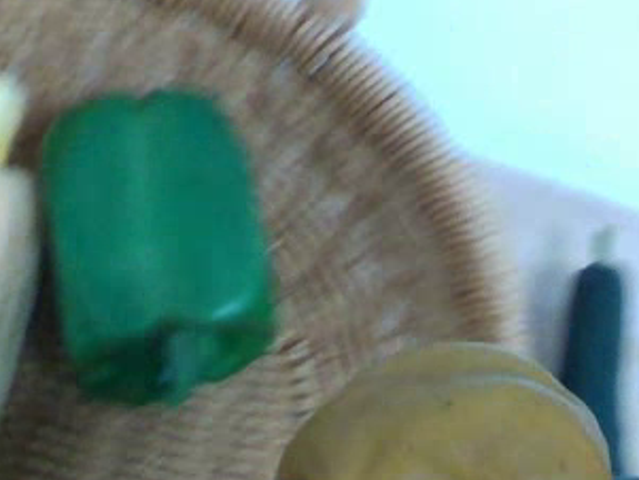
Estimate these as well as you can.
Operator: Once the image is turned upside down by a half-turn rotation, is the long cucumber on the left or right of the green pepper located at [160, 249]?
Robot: left
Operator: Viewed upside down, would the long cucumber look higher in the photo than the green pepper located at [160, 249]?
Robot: yes
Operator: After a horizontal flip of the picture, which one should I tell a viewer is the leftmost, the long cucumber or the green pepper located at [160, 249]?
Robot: the long cucumber
